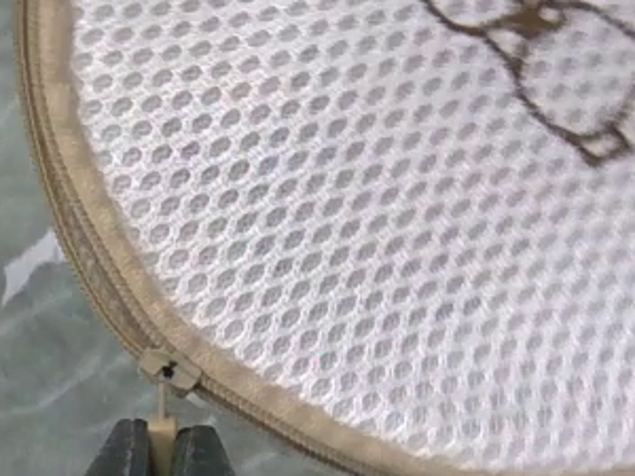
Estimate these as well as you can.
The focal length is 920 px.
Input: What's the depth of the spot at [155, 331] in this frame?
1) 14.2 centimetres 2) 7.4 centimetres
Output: 1
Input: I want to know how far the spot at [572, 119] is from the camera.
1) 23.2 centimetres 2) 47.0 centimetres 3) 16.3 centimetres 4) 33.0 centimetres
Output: 3
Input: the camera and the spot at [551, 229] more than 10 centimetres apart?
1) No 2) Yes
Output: 2
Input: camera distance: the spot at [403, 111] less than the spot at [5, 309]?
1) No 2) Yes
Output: 2
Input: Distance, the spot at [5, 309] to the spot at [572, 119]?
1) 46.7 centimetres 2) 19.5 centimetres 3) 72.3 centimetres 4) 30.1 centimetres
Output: 2
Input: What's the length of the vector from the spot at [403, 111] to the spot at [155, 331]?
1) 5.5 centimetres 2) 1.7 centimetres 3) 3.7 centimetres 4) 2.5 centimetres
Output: 1
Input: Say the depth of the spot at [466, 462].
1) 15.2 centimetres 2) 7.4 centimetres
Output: 1
